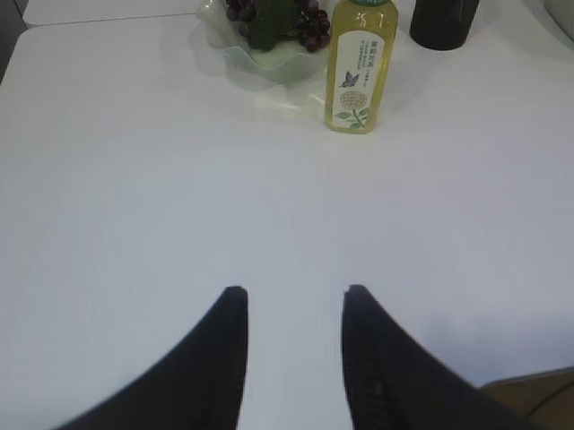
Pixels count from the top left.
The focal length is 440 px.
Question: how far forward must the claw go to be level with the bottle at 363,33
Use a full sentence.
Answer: For the fingertips to be even with the bottle at 363,33, the arm must advance 33.7 centimeters.

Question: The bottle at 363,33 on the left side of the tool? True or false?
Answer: false

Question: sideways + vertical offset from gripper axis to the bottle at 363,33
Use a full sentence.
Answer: To line the gripper up with the bottle at 363,33 in its own frame, it should move 6.6 centimeters right and 7.0 centimeters up.

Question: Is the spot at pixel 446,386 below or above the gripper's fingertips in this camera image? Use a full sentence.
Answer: The spot at pixel 446,386 appears below the gripper's fingertips in the camera image.

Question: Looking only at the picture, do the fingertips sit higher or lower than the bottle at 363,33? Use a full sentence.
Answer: In the picture, the fingertips appear lower than the bottle at 363,33.

